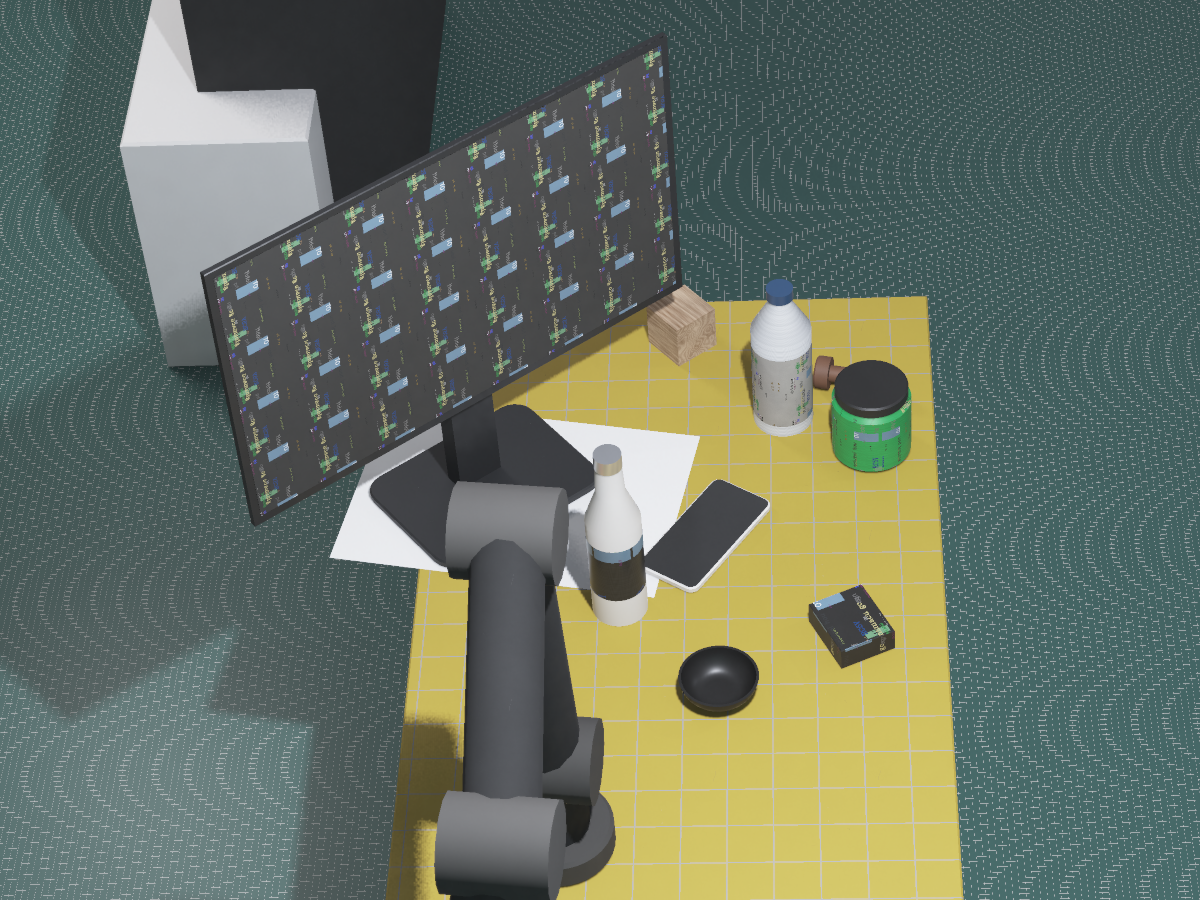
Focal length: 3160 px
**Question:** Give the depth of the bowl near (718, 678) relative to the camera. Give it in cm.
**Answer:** Around 332cm

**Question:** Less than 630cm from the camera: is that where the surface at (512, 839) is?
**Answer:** Yes

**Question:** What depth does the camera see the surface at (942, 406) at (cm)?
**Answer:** Around 451cm

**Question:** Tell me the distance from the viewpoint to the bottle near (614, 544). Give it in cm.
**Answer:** Around 329cm

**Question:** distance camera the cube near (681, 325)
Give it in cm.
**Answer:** Around 363cm

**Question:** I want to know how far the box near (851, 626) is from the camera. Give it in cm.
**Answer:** Around 332cm

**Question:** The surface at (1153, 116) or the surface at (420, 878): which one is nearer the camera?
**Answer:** The surface at (420, 878)

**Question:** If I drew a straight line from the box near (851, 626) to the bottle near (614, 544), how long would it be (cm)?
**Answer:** Around 27cm

